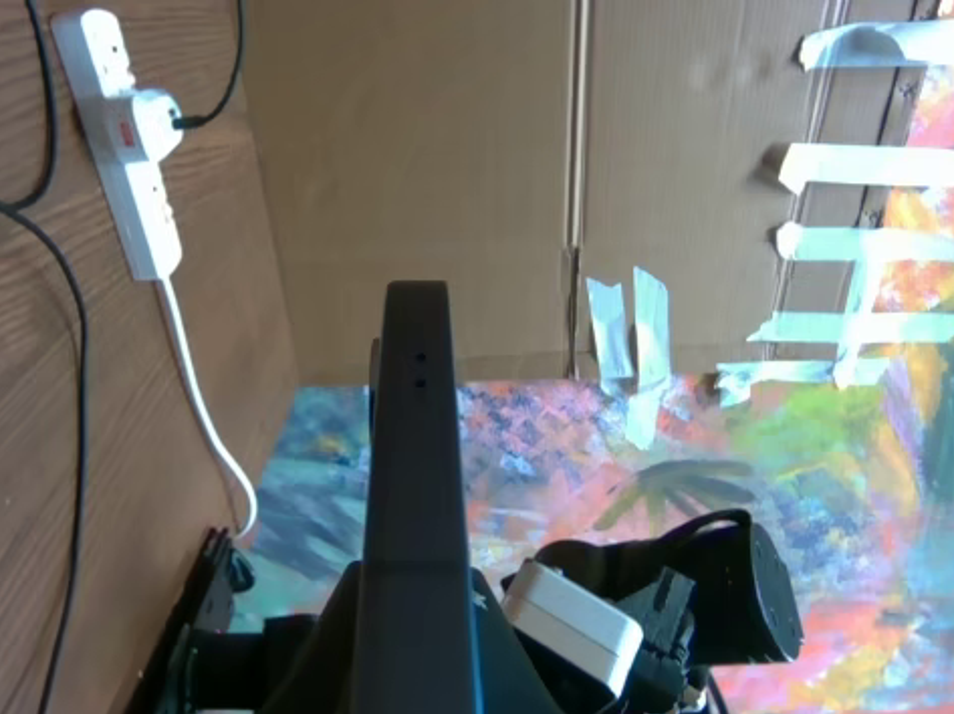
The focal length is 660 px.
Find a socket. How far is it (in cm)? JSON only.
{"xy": [126, 113], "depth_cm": 47.7}
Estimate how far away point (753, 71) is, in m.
0.822
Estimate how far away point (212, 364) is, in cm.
72.4
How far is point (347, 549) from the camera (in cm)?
127.0
